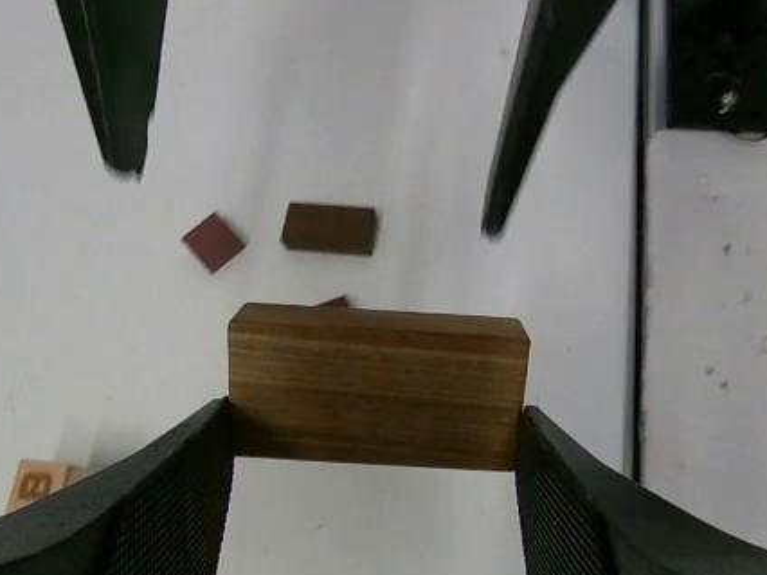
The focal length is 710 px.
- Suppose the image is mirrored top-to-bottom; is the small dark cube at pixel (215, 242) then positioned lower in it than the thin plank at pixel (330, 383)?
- yes
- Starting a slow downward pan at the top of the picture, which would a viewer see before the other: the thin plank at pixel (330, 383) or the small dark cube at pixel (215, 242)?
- the small dark cube
